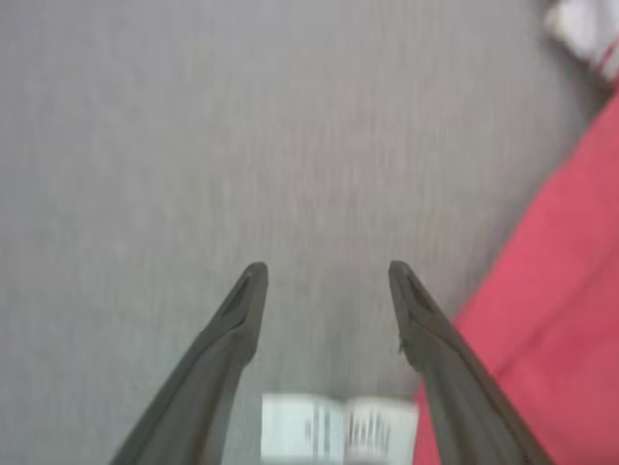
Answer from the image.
Give me the depth of the surface at <423, 88>. Tell me briefly.
0.185 meters from the camera.
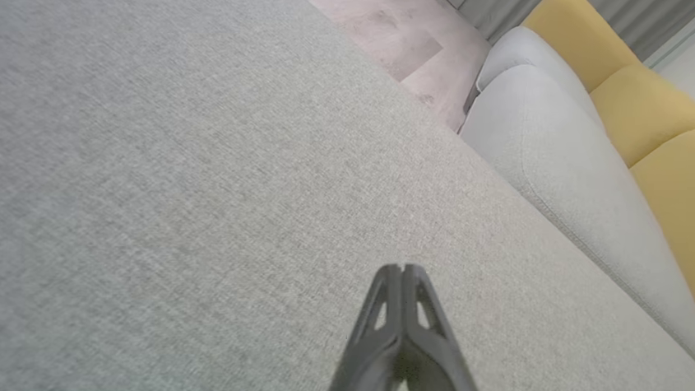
Give me the depth of the surface at <633, 182>. Tell me briefly.
1.057 meters from the camera.
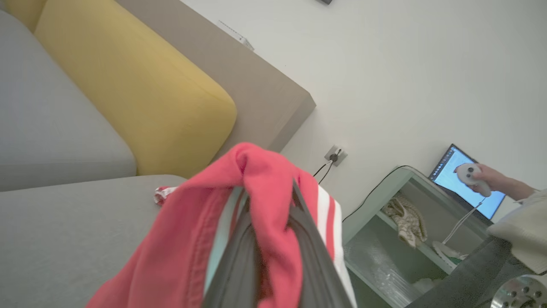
Give me the depth of the surface at <288, 55>. Tell me briefly.
1.137 meters from the camera.
